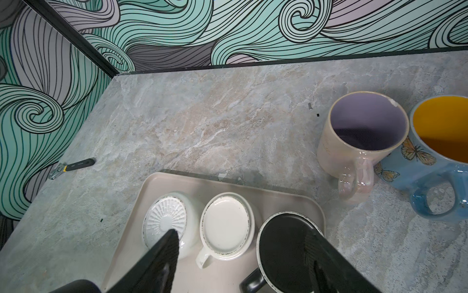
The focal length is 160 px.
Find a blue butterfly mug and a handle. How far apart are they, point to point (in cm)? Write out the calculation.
Blue butterfly mug: at (429, 160), depth: about 18.3 cm
Handle: at (356, 177), depth: about 20.1 cm
Gap across the image: about 7.2 cm
Depth gap = 20.1 - 18.3 = 1.8 cm
Total distance = sqrt(gap across the image^2 + depth gap^2) = sqrt(7.2^2 + 1.8^2) = 7.4 cm
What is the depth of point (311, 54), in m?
0.45
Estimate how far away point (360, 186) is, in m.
0.20
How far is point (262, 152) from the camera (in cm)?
35.2
